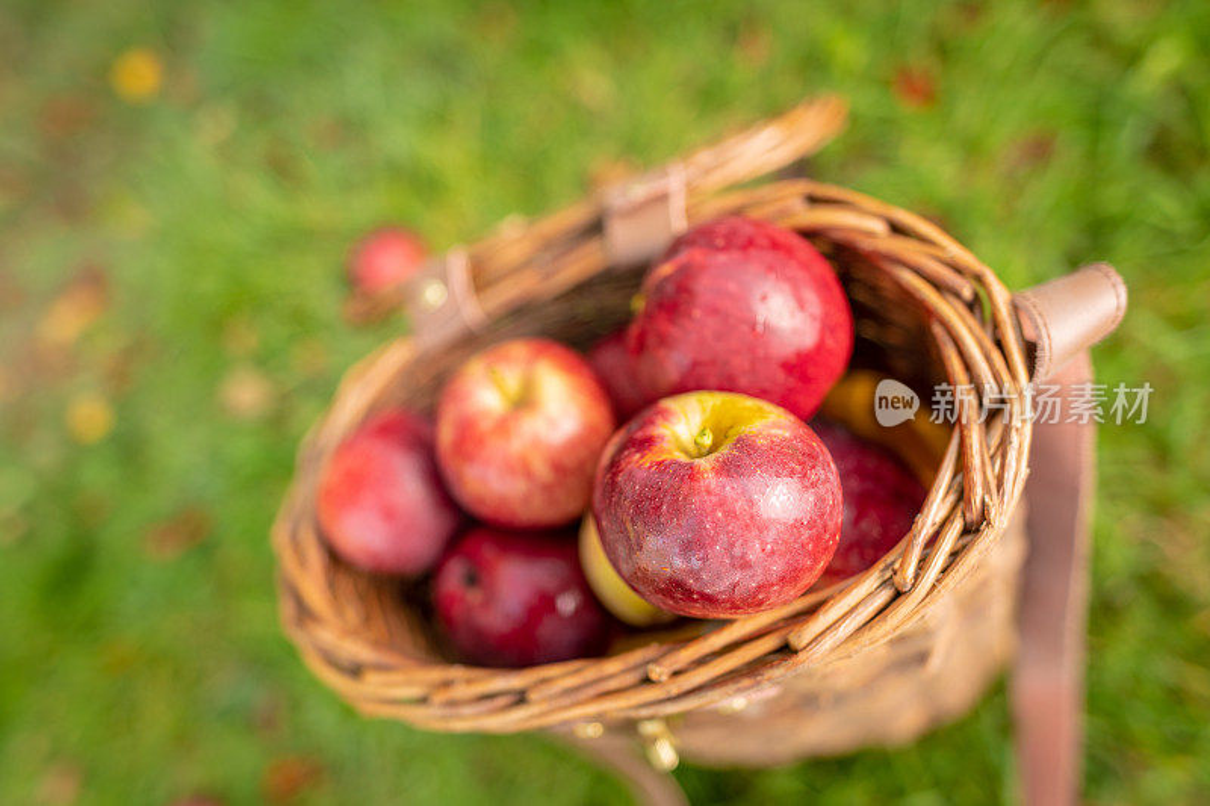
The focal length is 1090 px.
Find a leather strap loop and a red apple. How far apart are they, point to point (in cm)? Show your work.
Leather strap loop: at (1061, 531), depth ≈ 40.5 cm
Red apple: at (717, 504), depth ≈ 31.6 cm
Offset across the image ≈ 13.8 cm
Depth offset = 40.5 − 31.6 = 8.9 cm
Distance = √(offset across the image² + depth offset²) = √(13.8² + 8.9²) = 16.4 cm
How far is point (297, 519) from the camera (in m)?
0.432
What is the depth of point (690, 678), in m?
0.313
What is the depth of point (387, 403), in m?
0.469
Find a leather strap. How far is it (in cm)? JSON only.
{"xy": [445, 301], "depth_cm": 43.9}
